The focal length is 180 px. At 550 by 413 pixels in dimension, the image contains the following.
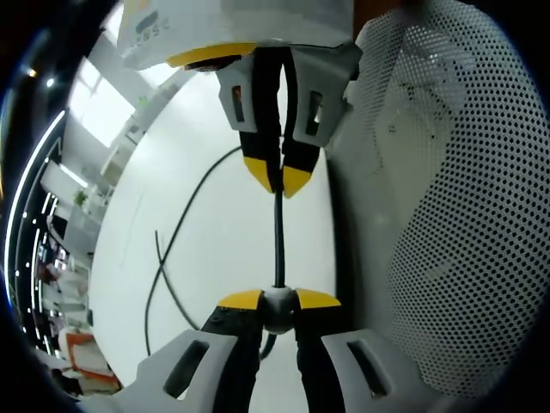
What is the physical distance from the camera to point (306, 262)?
199 mm

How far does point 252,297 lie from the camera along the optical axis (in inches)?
3.70

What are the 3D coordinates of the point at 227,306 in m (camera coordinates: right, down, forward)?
(-0.026, 0.050, 0.080)

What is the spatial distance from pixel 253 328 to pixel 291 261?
0.474 ft

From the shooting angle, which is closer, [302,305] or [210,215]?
[302,305]

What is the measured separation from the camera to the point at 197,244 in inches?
10.96

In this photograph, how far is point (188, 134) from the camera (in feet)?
1.693

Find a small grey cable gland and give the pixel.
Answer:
[277, 311]

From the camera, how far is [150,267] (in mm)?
309

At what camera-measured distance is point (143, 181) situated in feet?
1.729

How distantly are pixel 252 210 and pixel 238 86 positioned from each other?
0.190 metres

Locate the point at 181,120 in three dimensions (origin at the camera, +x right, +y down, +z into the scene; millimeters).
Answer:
(-424, -388, 654)

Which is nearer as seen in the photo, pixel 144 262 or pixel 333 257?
pixel 333 257

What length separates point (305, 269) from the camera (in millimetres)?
196

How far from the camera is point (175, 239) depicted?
1.008ft

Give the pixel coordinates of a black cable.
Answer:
(277,242)

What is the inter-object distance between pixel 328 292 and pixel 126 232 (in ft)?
1.969

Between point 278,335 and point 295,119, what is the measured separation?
0.211 m

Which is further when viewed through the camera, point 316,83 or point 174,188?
point 174,188
